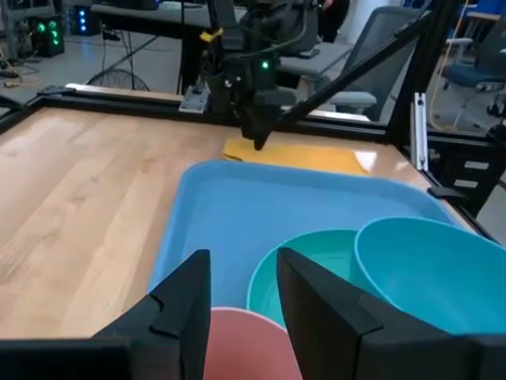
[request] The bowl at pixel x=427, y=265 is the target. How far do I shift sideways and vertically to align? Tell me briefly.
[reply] 19cm to the right and 11cm down, roughly.
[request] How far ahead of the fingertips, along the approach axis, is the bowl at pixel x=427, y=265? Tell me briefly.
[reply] Still 19cm.
